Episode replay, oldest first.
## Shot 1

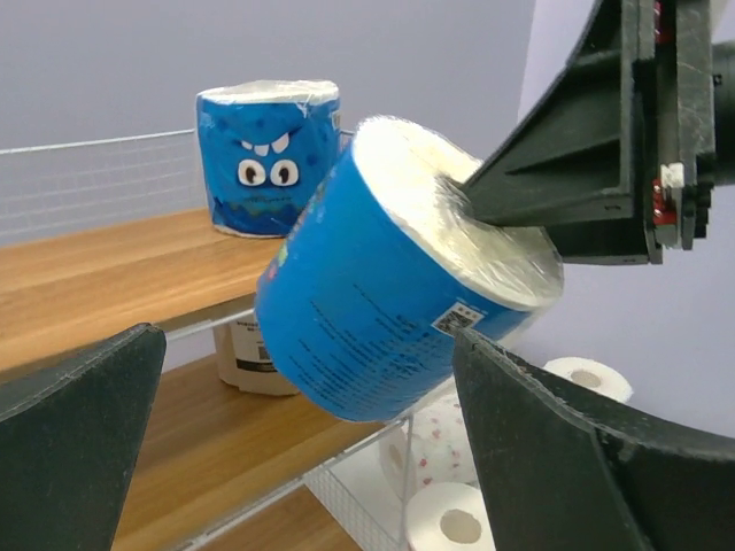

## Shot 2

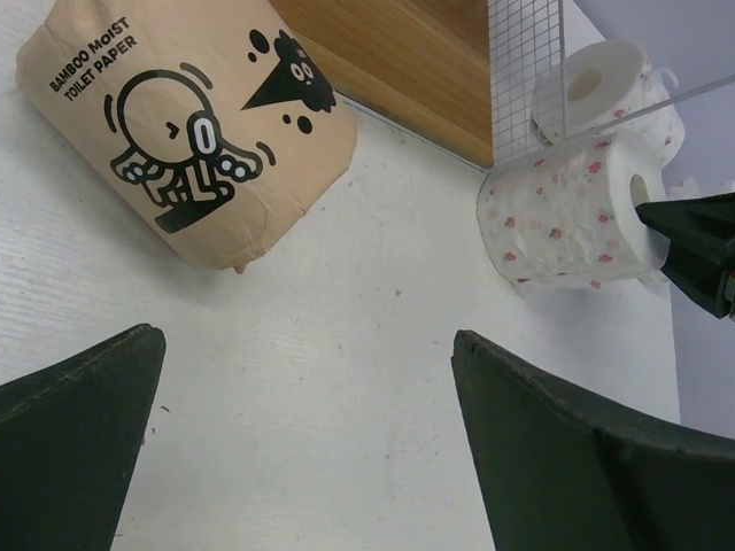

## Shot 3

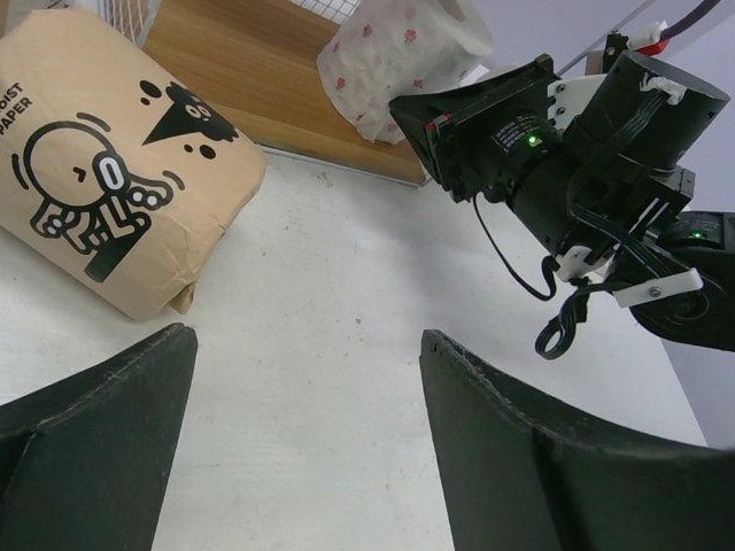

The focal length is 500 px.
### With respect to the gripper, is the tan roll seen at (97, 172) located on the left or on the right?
Left

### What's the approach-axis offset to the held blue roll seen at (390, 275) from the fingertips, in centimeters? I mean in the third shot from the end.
3.9 cm

